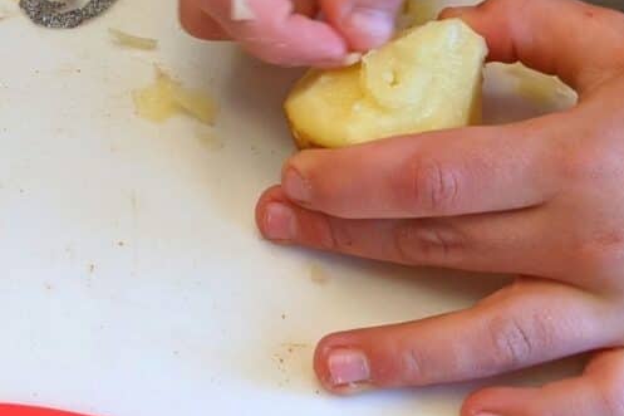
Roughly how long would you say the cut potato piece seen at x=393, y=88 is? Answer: about 2.9 in
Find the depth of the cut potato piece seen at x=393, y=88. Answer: about 27.0 in
